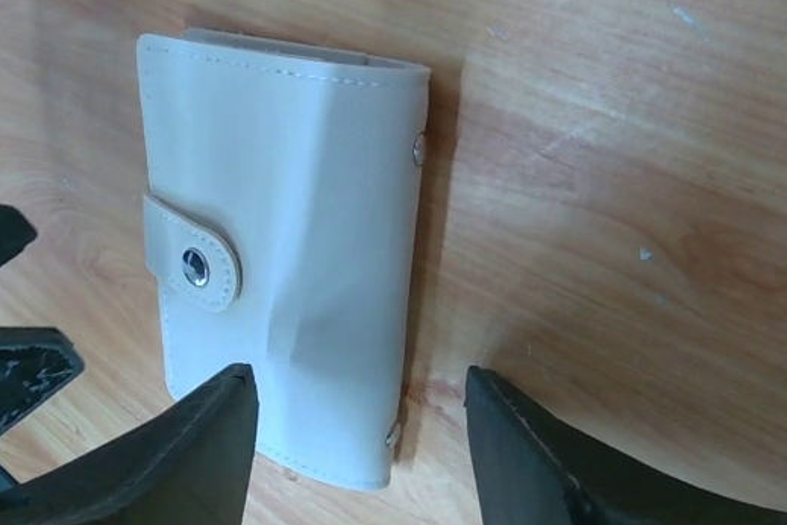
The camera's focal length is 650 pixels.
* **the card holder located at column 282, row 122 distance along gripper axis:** 33mm
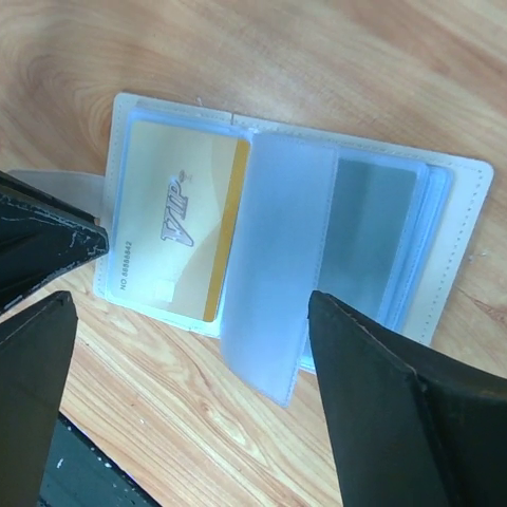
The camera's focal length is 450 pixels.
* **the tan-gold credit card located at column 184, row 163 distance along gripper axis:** 82mm
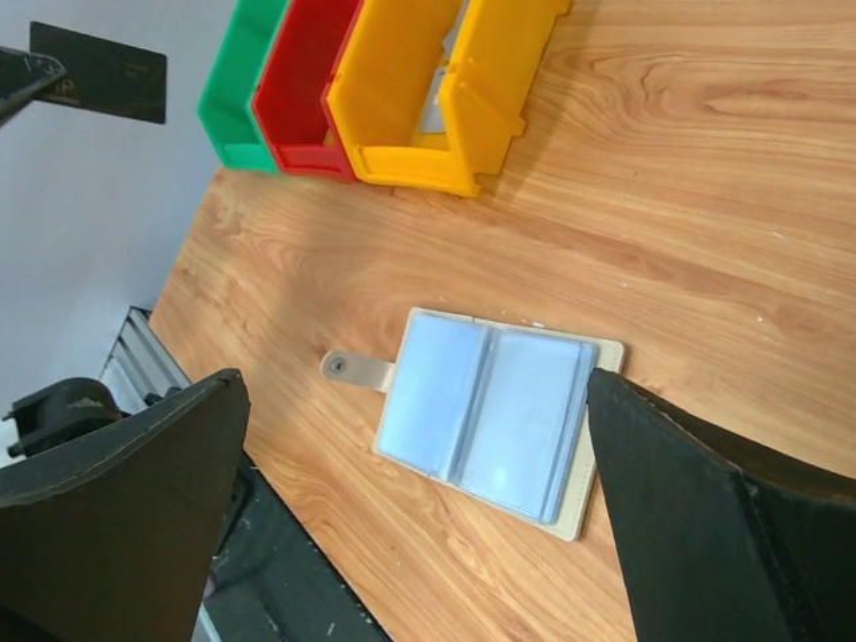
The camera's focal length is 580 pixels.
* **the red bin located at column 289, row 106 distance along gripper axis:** 390mm
